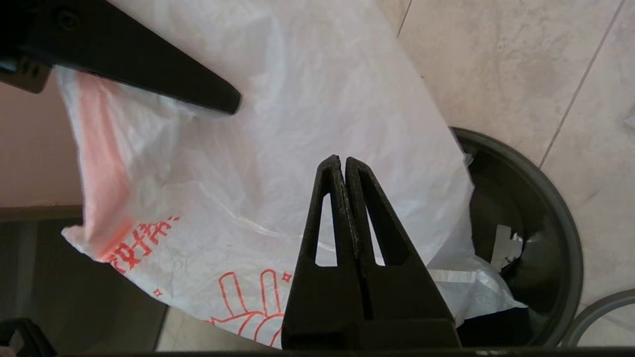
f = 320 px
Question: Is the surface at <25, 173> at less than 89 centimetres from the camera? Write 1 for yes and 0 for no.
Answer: 1

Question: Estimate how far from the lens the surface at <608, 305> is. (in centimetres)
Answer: 43.0 centimetres from the camera.

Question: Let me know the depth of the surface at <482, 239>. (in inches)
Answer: Roughly 19.3 inches.

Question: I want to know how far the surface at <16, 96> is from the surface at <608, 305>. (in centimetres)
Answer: About 88.5 centimetres apart.

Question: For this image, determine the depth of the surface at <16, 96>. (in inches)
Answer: The surface at <16, 96> sits about 18.2 inches away.

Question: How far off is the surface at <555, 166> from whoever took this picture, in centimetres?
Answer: About 46.9 centimetres.

